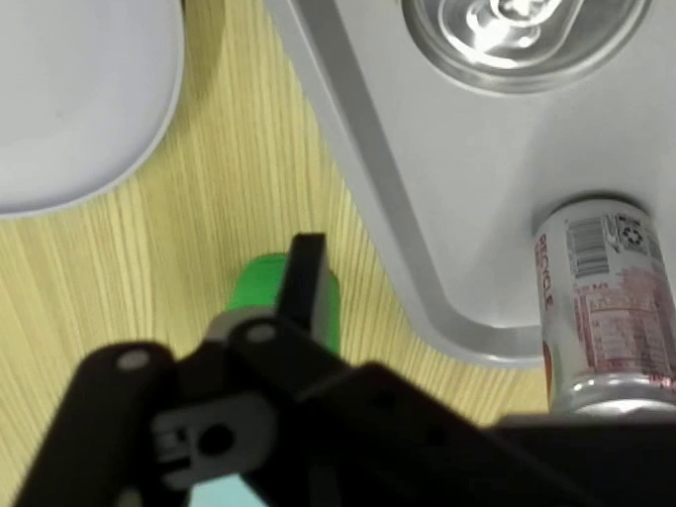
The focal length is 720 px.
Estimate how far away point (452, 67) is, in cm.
16.5
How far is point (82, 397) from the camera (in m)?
0.098
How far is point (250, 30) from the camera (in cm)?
28.8
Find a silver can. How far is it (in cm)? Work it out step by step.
Position in the image: (618, 304)
Endpoints: (541, 315), (673, 302)
Apparent size = sqrt((673 - 541)^2 + (315 - 302)^2) = 133 px
Actual size ≈ 5.4 cm
Distance = focal length * actual size / apparent size = 720 * 5.4 / 133 = 29.2 cm
